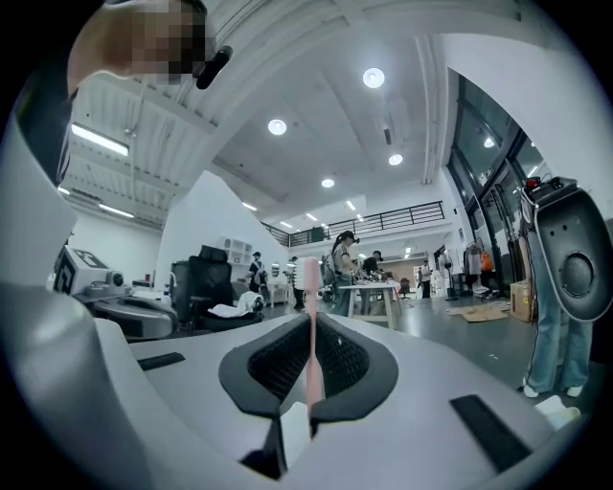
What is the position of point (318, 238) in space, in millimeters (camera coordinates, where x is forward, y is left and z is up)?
(7119, -377, 211)

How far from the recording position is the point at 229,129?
3.919 feet

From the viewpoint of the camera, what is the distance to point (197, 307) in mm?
864

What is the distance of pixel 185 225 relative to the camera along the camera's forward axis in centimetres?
226.2

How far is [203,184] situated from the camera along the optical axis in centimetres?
284.2

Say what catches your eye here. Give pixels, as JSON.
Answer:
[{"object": "toothbrush", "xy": [311, 278]}]

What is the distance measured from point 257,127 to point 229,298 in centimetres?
521.8

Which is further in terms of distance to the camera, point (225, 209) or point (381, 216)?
point (381, 216)

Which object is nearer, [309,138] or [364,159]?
[309,138]

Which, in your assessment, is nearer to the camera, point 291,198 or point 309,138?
point 309,138

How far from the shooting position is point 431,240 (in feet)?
15.848

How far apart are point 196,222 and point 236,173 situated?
445.1cm

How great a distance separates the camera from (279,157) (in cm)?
515.4

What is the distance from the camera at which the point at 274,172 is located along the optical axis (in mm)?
5928

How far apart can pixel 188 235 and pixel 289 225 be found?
6400mm

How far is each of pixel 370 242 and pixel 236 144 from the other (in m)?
6.513

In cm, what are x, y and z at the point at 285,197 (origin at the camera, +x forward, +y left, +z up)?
(765.2, 137.3, 250.0)

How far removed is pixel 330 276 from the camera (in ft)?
5.495
